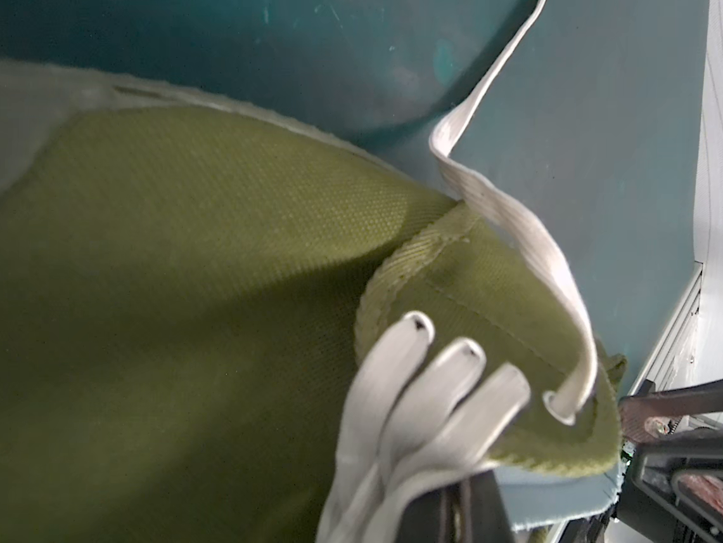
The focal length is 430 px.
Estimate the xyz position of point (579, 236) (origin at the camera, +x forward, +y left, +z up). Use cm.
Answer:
(24.8, -13.8, 2.0)

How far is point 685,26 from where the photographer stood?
0.289 m

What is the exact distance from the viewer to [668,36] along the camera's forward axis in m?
0.271

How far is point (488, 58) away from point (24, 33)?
139 millimetres

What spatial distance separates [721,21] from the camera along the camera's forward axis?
1.141 feet

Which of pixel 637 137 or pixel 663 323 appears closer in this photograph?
pixel 637 137

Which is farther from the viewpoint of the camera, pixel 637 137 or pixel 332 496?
pixel 637 137

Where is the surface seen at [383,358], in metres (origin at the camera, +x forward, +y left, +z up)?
(0.084, -0.005, -0.015)

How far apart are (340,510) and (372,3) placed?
4.88 inches

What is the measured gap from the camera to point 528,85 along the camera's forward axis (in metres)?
0.180

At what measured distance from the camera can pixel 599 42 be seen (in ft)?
0.694

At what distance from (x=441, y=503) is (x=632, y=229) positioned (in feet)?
1.022

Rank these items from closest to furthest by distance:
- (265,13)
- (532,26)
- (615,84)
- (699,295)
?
(265,13) → (532,26) → (615,84) → (699,295)

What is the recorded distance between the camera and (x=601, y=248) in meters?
0.273

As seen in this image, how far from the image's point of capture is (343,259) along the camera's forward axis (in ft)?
0.356

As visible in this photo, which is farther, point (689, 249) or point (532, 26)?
point (689, 249)

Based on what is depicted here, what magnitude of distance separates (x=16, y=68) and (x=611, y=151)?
0.281m

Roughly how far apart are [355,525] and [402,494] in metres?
0.012

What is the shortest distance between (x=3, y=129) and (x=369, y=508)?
89mm

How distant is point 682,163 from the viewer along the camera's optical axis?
35.9 cm

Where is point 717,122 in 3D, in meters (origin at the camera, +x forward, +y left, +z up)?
(0.395, -0.398, 0.155)

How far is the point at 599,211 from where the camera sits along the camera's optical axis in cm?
25.9

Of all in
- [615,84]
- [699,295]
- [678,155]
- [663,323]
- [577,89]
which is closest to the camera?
[577,89]
